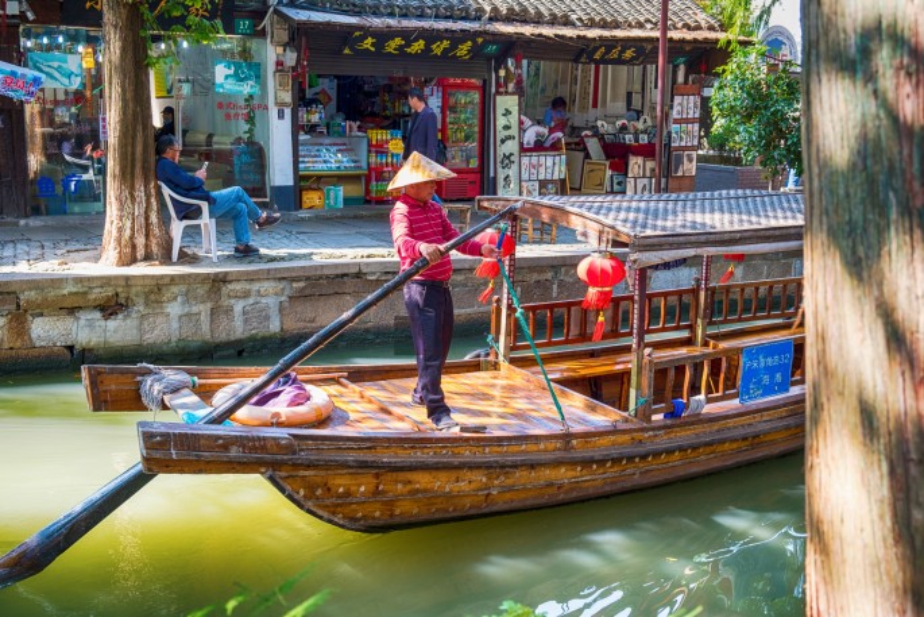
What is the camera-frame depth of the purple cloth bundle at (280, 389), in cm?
606.6
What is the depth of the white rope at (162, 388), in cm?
600.0
